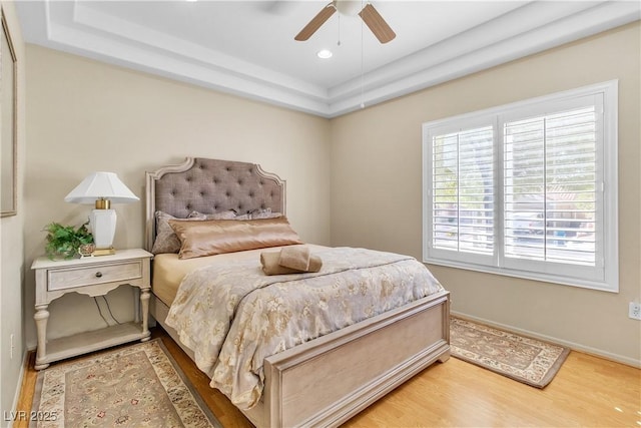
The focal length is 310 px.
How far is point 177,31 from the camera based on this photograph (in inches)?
109

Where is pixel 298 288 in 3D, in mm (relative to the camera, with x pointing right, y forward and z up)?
(-111, 1603, -381)

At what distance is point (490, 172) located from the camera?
2896mm

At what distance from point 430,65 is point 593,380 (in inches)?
114

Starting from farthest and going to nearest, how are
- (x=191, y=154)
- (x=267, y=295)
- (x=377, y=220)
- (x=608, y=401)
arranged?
1. (x=377, y=220)
2. (x=191, y=154)
3. (x=608, y=401)
4. (x=267, y=295)

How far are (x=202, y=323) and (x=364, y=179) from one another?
288 cm

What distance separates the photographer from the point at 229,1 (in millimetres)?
2361

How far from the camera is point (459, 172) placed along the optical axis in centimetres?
313

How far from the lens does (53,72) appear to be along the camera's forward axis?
2.52 m

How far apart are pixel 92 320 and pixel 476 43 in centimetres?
416

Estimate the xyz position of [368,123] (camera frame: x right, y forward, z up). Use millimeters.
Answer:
(611, 4000, 1157)

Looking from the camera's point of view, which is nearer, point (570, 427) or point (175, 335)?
point (570, 427)

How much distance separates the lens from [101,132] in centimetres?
273

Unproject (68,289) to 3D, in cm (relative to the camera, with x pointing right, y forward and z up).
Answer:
(-182, 225, -54)

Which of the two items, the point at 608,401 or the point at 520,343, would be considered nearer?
the point at 608,401

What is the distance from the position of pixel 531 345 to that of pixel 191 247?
2.89 metres

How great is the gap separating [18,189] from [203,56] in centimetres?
192

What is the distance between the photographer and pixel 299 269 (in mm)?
1744

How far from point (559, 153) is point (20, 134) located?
3.99m

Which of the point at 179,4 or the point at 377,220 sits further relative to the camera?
the point at 377,220

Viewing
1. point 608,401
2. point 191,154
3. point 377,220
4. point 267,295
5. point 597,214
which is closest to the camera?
point 267,295

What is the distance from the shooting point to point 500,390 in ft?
6.42

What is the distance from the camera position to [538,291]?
2.65 metres
